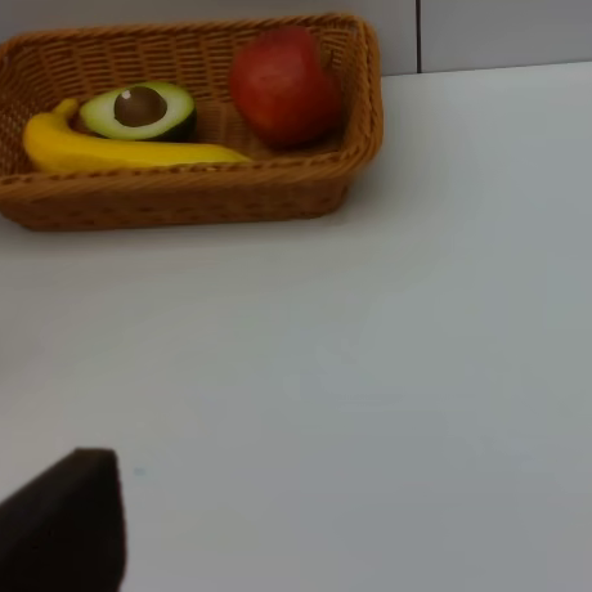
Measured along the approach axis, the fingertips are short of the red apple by 17.5 inches.
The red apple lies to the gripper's left.
